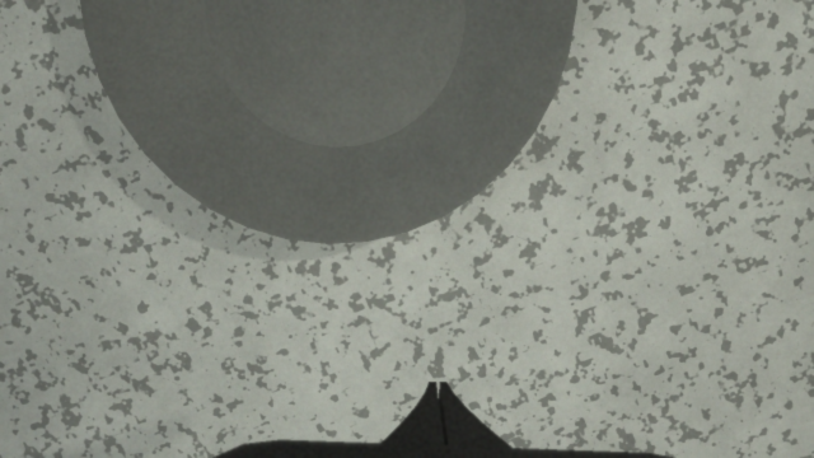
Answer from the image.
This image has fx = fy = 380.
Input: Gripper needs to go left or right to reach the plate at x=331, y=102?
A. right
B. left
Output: B
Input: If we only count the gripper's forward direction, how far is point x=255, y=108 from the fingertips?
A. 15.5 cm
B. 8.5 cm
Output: B
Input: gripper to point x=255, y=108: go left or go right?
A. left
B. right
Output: A
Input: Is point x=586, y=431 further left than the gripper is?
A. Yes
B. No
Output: B
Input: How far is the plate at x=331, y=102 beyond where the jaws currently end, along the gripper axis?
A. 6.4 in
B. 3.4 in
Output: B
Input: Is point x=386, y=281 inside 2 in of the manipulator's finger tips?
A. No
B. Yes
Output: A
